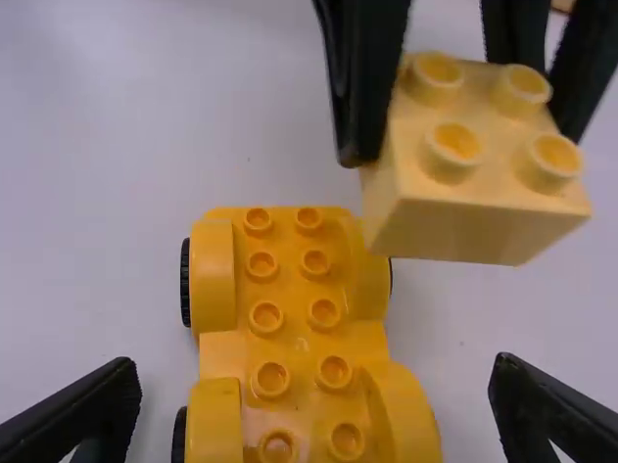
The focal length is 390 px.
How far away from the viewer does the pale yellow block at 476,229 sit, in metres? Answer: 0.062 metres.
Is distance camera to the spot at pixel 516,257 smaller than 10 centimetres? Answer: Yes.
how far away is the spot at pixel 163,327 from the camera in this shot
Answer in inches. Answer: 4.7 inches.
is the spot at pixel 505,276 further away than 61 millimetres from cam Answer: Yes.
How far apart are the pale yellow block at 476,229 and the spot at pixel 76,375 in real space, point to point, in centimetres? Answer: 11.2 centimetres.
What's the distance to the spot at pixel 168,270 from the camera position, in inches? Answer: 5.2 inches.
